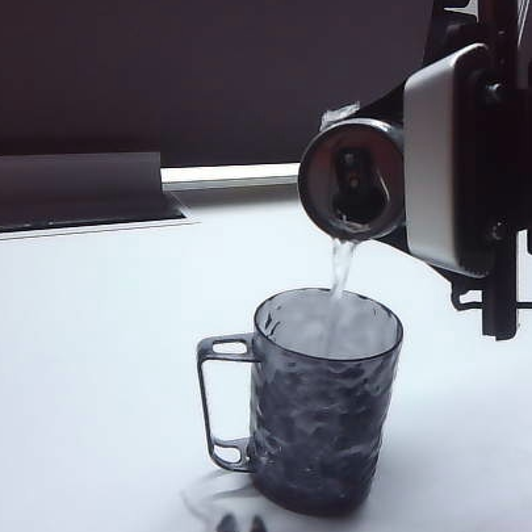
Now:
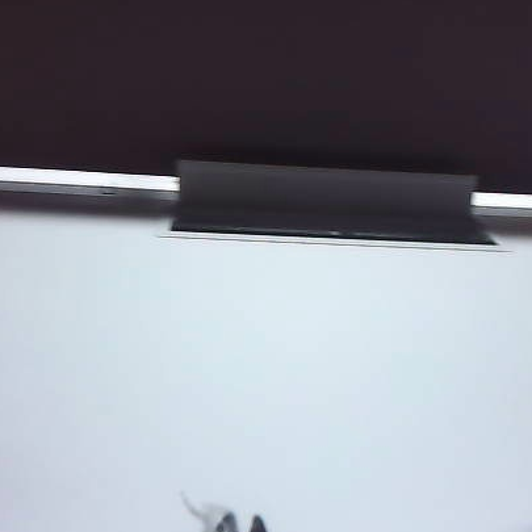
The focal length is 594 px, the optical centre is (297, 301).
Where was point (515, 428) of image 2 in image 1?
[184, 392]
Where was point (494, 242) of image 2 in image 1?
[183, 215]
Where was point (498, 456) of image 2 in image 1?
[164, 423]
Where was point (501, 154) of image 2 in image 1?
[181, 128]
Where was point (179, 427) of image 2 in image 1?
out of view
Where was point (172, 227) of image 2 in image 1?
out of view
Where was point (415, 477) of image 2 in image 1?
[75, 466]
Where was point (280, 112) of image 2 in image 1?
out of view
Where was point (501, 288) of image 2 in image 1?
[187, 259]
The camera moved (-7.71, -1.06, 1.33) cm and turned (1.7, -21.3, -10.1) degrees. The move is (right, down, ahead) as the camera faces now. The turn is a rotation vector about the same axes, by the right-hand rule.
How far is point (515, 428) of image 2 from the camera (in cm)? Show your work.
In image 1: (184, 392)
Lens distortion: small
With the camera's turn undone = (184, 392) rotated by (-1.7, 21.3, 10.1) degrees = (390, 408)
Disparity in x = 390 - 515 = -125 px
Pixels from centre = 390 - 297 = 93 px
Depth = (focal length * move right - pixels from centre * move ahead) / disparity = (594 * (-7.71) - 93 * 1.33) / (-125) = (-4579.74 - 123.69) / (-125) = -4703.43 / (-125) = 37.6 cm
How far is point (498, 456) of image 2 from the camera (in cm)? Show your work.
In image 1: (164, 423)
Lens distortion: small
With the camera's turn undone = (164, 423) rotated by (-1.7, 21.3, 10.1) degrees = (366, 434)
Disparity in x = 366 - 498 = -132 px
Pixels from centre = 366 - 297 = 69 px
Depth = (focal length * move right - pixels from centre * move ahead) / disparity = (594 * (-7.71) - 69 * 1.33) / (-132) = (-4579.74 - 91.77) / (-132) = -4671.51 / (-132) = 35.4 cm
